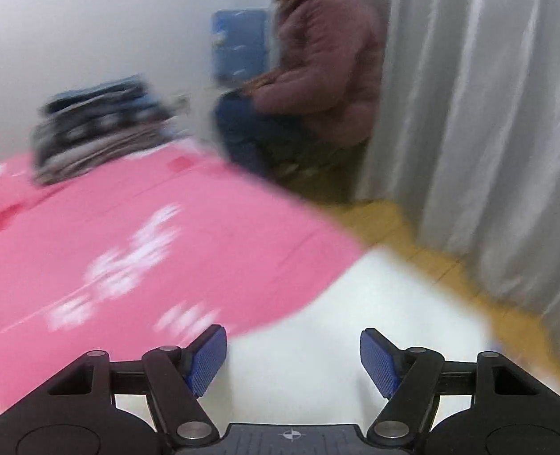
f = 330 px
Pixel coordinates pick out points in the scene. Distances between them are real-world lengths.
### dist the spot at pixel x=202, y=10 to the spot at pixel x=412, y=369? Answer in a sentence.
The distance from the spot at pixel x=202, y=10 to the spot at pixel x=412, y=369 is 159.6 centimetres.

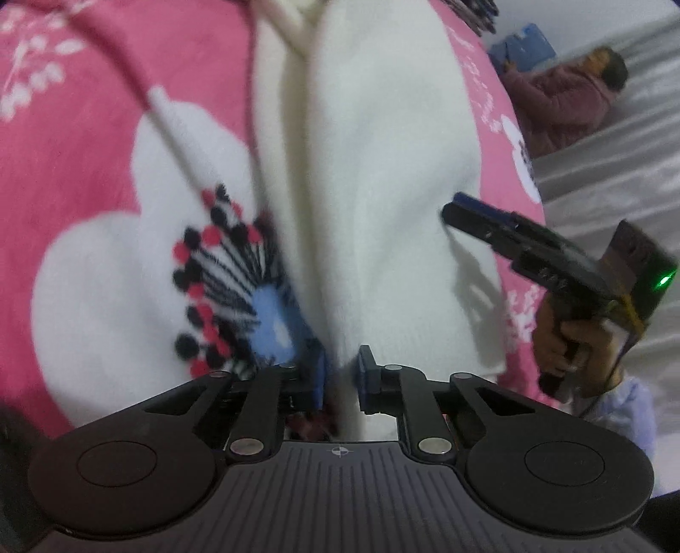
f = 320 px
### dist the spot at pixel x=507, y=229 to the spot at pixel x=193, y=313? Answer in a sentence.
The distance from the spot at pixel x=507, y=229 to the spot at pixel x=193, y=313 is 23.0 centimetres.

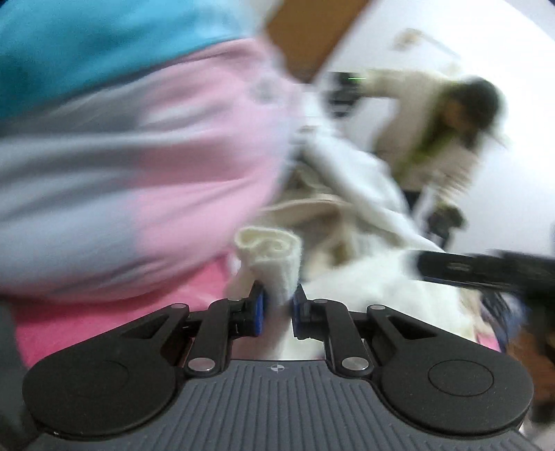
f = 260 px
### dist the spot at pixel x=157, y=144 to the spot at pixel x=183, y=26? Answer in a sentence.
The distance from the spot at pixel x=157, y=144 to the spot at pixel x=183, y=26 is 7.6 centimetres.

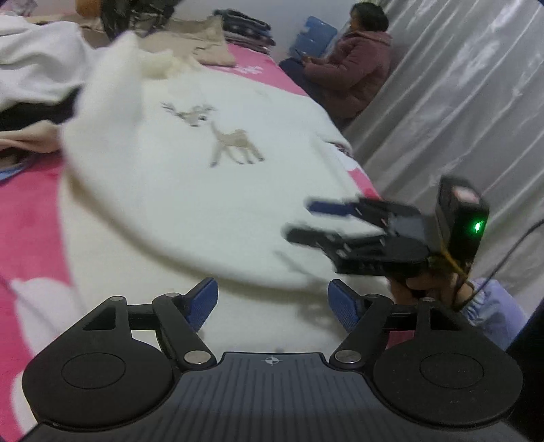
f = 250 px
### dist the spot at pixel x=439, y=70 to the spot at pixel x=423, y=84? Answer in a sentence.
The distance from the spot at pixel x=439, y=70 to the spot at pixel x=423, y=84 is 13.2 centimetres.

